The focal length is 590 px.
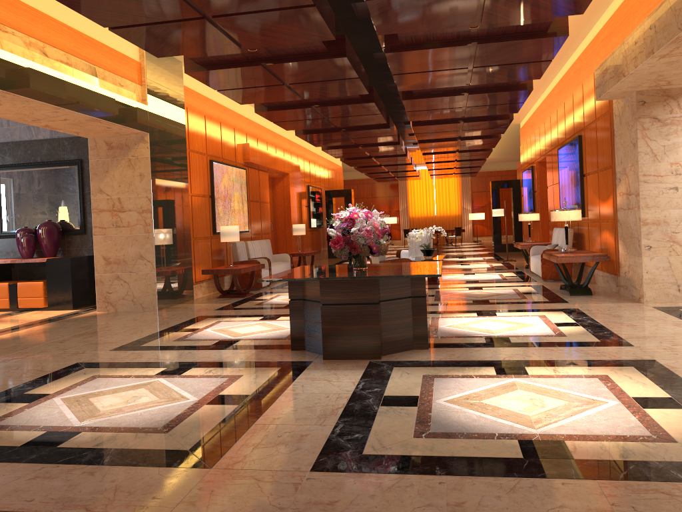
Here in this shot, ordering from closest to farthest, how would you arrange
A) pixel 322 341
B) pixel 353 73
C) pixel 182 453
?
pixel 182 453
pixel 322 341
pixel 353 73

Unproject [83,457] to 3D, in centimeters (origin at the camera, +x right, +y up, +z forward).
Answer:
(-139, -121, 319)

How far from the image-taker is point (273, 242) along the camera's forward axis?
55.1 feet

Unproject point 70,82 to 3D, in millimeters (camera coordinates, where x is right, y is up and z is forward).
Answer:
(-3304, 1829, 7203)

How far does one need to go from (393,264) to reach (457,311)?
5.86 feet

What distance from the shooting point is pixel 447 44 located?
23.5 ft

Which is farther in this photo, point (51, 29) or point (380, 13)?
point (51, 29)

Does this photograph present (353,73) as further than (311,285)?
Yes

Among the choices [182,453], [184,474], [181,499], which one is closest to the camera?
[181,499]

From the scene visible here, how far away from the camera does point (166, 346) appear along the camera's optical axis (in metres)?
6.22

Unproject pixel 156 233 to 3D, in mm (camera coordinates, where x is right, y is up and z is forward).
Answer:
(-2872, -20, 9170)

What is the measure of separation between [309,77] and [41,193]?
5.62 metres

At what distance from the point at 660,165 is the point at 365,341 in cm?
488

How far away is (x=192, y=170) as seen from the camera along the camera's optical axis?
1073 cm

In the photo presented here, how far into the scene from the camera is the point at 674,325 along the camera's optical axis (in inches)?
239

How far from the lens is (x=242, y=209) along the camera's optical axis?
517 inches

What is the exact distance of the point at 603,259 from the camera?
27.4 feet

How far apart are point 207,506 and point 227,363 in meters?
2.79

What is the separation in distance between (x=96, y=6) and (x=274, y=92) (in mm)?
3900

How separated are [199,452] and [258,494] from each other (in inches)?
26.2

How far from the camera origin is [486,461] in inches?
114

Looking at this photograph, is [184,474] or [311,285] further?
[311,285]

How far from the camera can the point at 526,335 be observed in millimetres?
5941
